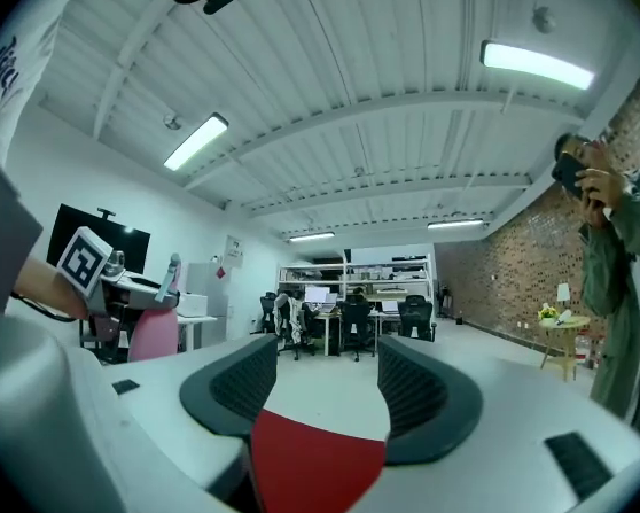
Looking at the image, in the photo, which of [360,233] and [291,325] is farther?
[360,233]

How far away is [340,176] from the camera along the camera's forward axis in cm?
243.4

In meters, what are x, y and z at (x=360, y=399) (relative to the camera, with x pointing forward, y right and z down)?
(1.472, 0.403, 1.488)

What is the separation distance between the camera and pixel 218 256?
2.675 metres

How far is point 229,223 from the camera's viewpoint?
3.127 metres

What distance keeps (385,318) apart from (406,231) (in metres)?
2.166

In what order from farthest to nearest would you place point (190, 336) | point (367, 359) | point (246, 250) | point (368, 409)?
point (246, 250)
point (367, 359)
point (190, 336)
point (368, 409)

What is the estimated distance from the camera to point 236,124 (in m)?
1.551

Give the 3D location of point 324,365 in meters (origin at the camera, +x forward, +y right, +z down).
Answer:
(2.362, 0.047, 1.637)

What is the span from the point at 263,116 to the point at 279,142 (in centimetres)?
33.8

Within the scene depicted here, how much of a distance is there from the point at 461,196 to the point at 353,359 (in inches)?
130.09

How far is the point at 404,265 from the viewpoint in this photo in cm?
374.0

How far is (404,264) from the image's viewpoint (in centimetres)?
373.3

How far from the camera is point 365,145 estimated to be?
1.816m

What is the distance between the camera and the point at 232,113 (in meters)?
1.396

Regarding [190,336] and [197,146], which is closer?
[197,146]

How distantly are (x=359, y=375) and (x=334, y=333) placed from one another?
1094 millimetres

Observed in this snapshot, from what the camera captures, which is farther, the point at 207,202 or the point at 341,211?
the point at 341,211

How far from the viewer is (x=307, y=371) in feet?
7.170

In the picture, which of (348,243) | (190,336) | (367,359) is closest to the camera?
(190,336)

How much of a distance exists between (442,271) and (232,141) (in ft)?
19.171

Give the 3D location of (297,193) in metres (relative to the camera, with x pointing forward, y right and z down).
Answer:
(2.916, -0.397, -1.102)

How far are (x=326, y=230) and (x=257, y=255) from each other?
1.742 metres
